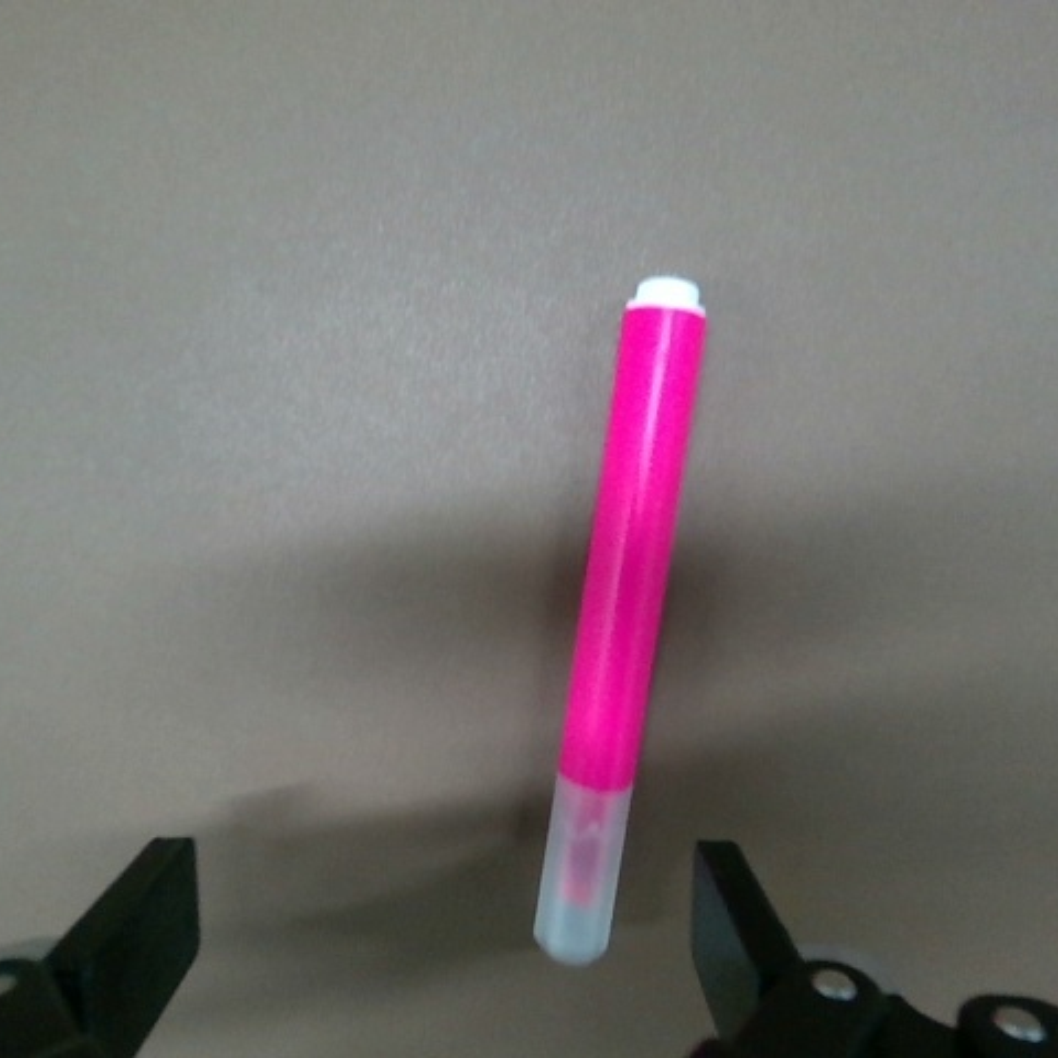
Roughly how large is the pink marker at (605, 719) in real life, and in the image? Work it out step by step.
Physical size ~ 12.9 cm
Edges: (570, 961), (670, 278)
Apparent size = sqrt((670 - 570)**2 + (961 - 278)**2) = 690 px
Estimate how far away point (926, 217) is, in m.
0.159
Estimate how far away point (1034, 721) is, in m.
0.168
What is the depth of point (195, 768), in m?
0.176
